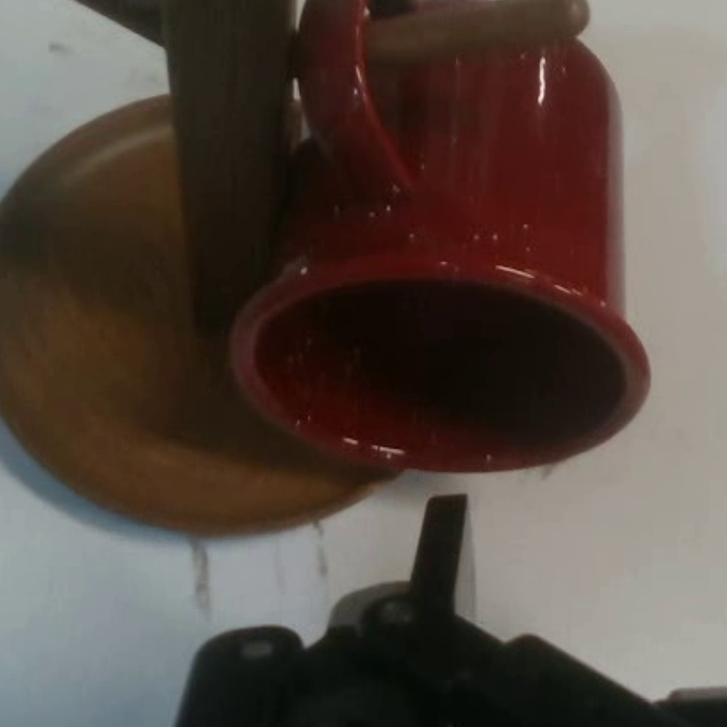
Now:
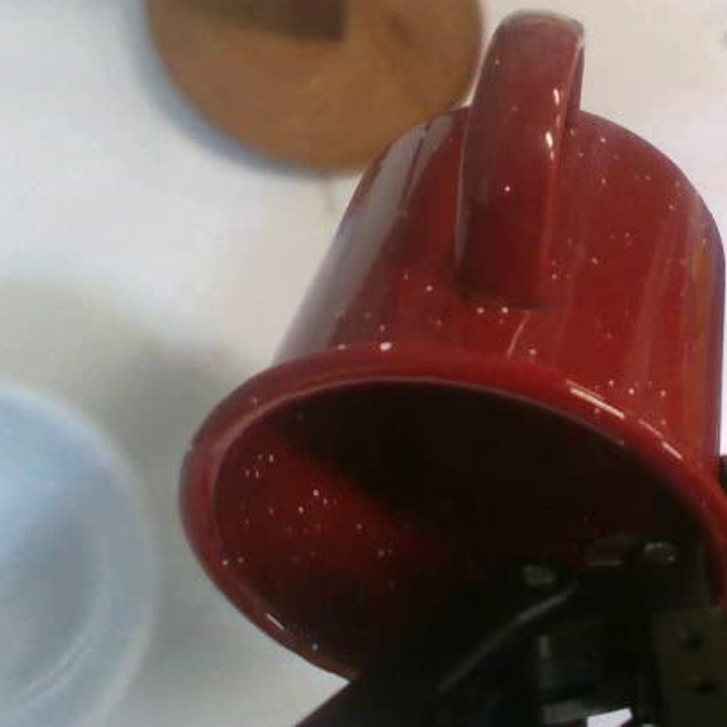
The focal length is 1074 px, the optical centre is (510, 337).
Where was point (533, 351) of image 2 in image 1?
moved
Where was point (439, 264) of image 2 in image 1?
moved
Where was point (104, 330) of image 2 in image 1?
out of view
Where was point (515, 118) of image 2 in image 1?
moved
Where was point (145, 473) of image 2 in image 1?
out of view
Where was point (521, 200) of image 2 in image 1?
moved
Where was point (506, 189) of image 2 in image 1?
moved
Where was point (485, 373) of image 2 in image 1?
moved
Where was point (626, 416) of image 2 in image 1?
moved
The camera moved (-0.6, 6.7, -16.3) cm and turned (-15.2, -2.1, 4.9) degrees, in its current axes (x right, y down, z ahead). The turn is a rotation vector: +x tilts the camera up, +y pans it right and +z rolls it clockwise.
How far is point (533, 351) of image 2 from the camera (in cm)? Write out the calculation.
In image 1: it moved, so can't triangulate
Estimated depth ≈ 13.6 cm
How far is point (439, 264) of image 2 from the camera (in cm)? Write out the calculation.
In image 1: it moved, so can't triangulate
Estimated depth ≈ 15.0 cm
